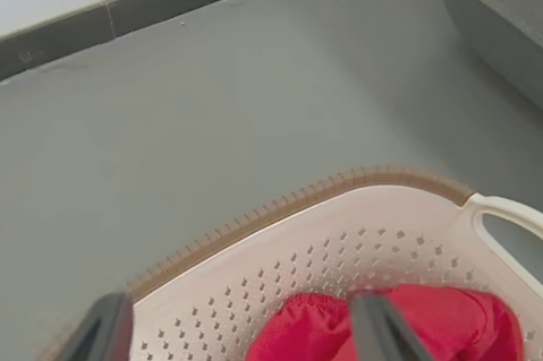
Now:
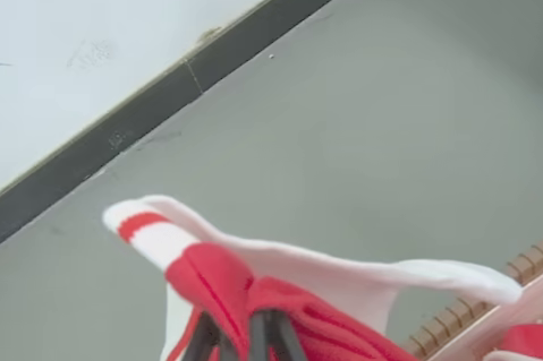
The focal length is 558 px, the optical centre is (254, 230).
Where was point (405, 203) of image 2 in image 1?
[263, 163]
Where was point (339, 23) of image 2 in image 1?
[245, 11]
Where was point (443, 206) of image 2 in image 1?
[291, 172]
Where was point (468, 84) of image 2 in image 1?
[333, 86]
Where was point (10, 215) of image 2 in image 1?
out of view
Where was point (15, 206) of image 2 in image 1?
out of view
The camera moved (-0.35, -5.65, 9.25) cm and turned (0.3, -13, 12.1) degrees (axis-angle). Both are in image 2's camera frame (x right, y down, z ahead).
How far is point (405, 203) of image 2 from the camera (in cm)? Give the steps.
Same point in image 1: (263, 163)
Lens distortion: small
Without the rotation = (263, 163) rotated by (-0.3, 13, -12.1) degrees = (377, 150)
Parallax in y = 150 − 203 = -53 px
Pixels from centre = 150 − 230 = -80 px
Depth = (focal length × move down − pixels from centre × move ahead) ÷ parallax = (558 × (-5.65) − (-80) × 9.25) ÷ (-53) = (-3152.7 − (-740)) ÷ (-53) = -2412.7 ÷ (-53) = 45.5 cm
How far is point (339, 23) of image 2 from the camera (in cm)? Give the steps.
Same point in image 1: (245, 11)
Lens distortion: small
Without the rotation = (245, 11) rotated by (-0.3, 13, -12.1) degrees = (326, 5)
Parallax in y = 5 − 23 = -18 px
Pixels from centre = 5 − 230 = -225 px
Depth = (focal length × move down − pixels from centre × move ahead) ÷ parallax = (558 × (-5.65) − (-225) × 9.25) ÷ (-18) = (-3152.7 − (-2081.25)) ÷ (-18) = -1071.45 ÷ (-18) = 59.5 cm
